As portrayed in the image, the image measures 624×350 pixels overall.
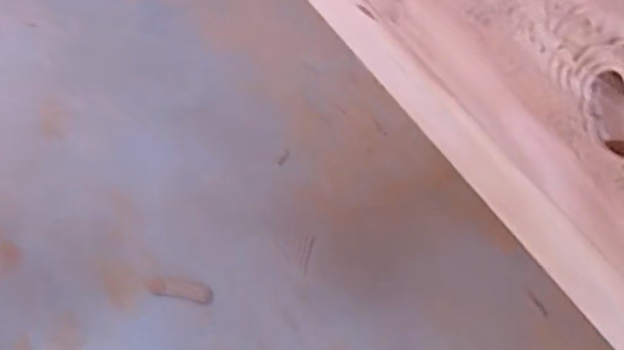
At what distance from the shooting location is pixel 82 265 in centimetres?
63.1

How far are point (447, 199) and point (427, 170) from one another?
0.126ft

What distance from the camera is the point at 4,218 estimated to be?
2.152ft

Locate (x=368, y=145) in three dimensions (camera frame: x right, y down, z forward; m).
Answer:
(0.061, -0.032, 0.667)

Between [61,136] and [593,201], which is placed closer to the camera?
[593,201]

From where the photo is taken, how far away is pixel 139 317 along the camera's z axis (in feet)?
1.99

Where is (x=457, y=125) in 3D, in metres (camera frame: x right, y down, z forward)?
(0.090, -0.030, 0.383)

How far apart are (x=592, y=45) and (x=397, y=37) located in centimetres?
12.7

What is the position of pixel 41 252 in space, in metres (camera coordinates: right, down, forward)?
(-0.277, 0.079, 0.639)

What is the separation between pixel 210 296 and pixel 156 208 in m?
0.12

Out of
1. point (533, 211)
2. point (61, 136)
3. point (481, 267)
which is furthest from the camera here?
point (61, 136)

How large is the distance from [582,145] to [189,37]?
0.53 meters

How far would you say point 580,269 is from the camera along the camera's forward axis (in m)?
0.35

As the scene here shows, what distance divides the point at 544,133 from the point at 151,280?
1.379 feet

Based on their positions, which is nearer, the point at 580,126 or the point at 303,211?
the point at 580,126

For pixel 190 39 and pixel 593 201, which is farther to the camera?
pixel 190 39

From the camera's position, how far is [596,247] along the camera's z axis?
0.34 m

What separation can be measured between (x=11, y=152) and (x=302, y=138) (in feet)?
1.07

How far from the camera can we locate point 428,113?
1.294 feet

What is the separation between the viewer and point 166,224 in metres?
0.65

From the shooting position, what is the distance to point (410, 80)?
396 millimetres

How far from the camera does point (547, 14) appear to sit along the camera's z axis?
12.88 inches

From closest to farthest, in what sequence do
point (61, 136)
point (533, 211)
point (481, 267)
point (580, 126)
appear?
1. point (580, 126)
2. point (533, 211)
3. point (481, 267)
4. point (61, 136)
